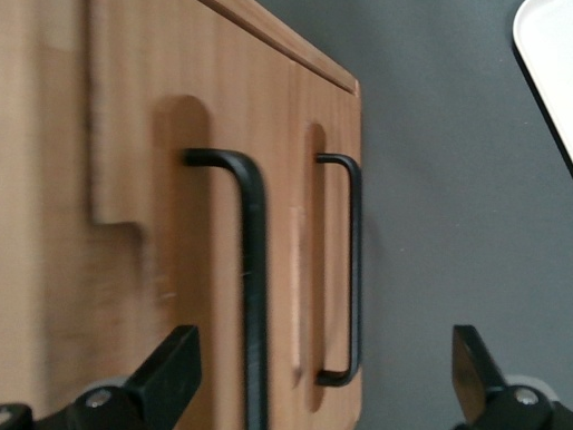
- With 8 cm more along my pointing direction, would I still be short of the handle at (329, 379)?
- Yes
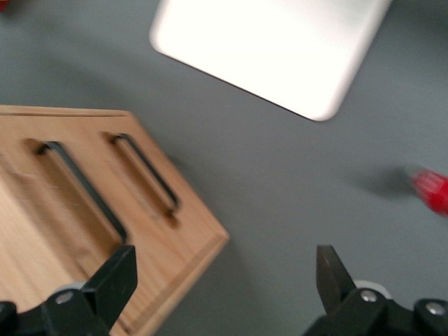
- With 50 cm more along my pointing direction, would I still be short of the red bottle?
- No
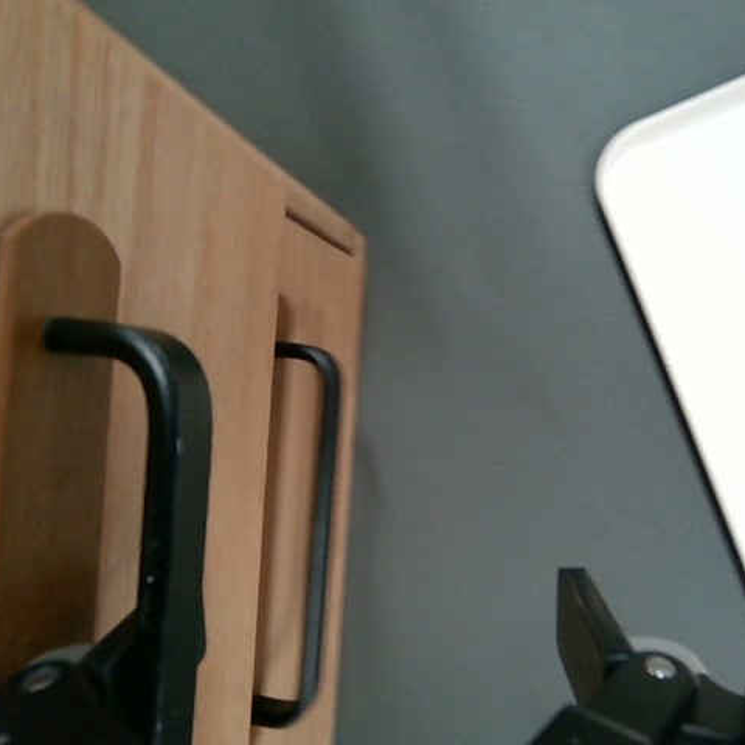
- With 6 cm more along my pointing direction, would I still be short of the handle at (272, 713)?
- Yes
